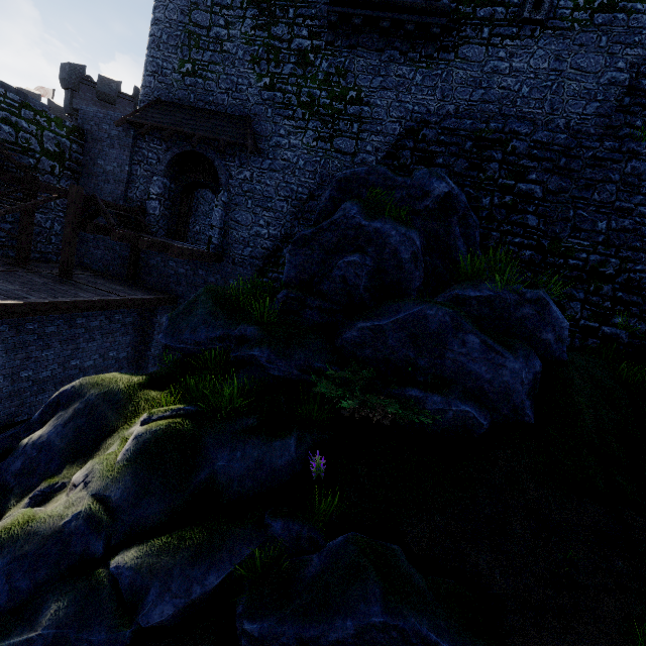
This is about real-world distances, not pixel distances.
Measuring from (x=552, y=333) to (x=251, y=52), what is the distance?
47.3ft

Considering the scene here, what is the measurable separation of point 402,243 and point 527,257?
4952 mm

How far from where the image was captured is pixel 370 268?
839cm

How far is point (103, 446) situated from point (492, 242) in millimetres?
11797

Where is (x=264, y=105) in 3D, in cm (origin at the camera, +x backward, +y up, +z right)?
(-1267, 853, -228)

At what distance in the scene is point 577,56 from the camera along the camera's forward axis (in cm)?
1027

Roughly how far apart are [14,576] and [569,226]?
15164 millimetres

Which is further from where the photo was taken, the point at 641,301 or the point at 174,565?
the point at 641,301

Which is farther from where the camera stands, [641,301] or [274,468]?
[641,301]

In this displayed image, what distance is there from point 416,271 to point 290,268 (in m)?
3.80

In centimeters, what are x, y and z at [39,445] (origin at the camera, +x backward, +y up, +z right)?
(-665, -252, -583)

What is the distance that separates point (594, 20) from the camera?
33.1 ft

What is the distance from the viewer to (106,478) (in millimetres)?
5551

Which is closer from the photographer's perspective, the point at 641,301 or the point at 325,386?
the point at 325,386

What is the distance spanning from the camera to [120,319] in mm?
12500

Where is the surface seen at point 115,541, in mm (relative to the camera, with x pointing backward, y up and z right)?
(-5129, -3470, -3294)

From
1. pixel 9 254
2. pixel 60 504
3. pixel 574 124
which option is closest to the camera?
pixel 60 504

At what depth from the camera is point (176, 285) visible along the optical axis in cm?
1427

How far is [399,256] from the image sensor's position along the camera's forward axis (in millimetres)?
8344

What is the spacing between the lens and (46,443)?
6.64 metres

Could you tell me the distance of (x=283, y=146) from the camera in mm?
12688

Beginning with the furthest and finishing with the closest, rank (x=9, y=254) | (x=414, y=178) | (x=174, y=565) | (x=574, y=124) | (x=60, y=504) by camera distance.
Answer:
(x=9, y=254) > (x=574, y=124) > (x=414, y=178) > (x=60, y=504) > (x=174, y=565)

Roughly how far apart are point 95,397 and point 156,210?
10030 millimetres
